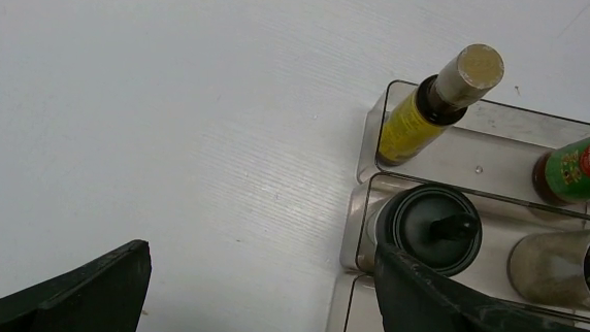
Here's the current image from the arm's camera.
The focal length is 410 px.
The gap between the jaw tips and the sauce bottle at (439, 102) is about 176 mm.
Measured sideways from the fingers, the position of the red-lidded jar at (572, 174) is 251 mm to the right.
Along the tool axis, the red-lidded jar at (572, 174) sits beyond the tool tip by 149 mm.
